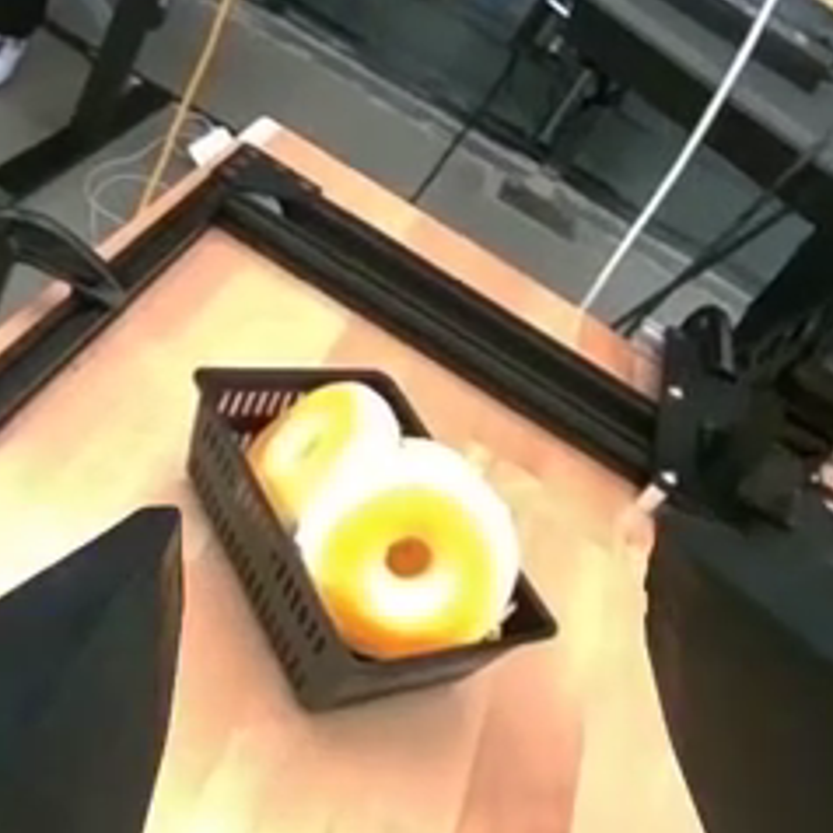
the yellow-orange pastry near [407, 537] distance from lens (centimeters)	44
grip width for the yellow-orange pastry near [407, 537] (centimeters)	8
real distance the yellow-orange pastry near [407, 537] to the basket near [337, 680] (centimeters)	6
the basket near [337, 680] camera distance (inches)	17
